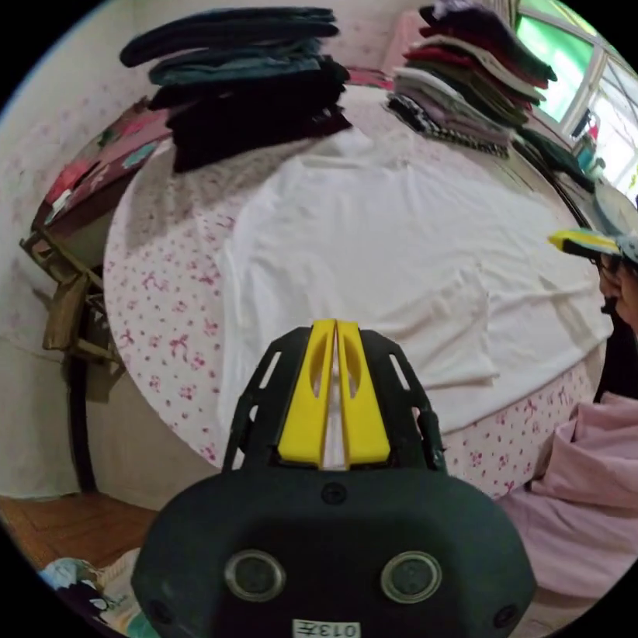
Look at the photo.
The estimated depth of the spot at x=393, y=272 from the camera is 0.295 meters.
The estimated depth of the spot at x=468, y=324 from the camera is 0.266 meters.
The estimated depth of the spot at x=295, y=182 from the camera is 0.370 meters.
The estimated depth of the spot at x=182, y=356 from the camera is 0.254 meters.
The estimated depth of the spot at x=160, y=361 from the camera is 0.251 meters.
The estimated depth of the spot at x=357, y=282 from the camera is 0.287 meters.
